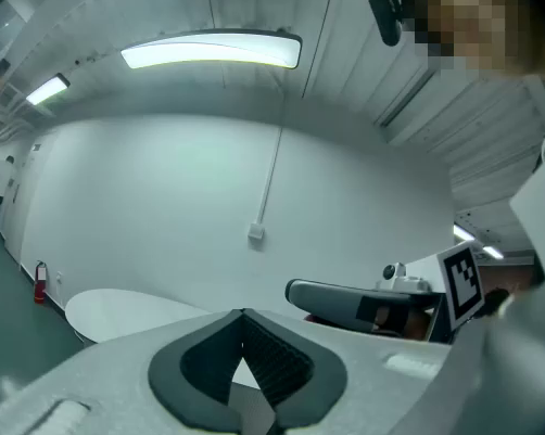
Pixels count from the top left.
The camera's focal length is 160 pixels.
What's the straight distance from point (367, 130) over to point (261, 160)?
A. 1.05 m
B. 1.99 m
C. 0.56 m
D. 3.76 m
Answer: A. 1.05 m
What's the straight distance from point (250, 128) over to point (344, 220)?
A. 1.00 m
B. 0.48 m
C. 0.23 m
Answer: A. 1.00 m
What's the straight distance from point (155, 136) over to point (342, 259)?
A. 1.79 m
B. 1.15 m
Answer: A. 1.79 m
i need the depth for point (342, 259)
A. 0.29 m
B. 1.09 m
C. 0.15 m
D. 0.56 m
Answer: B. 1.09 m
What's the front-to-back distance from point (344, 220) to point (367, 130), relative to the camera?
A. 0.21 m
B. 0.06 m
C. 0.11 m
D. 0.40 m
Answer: A. 0.21 m
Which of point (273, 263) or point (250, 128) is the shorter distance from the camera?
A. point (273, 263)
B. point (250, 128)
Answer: A. point (273, 263)
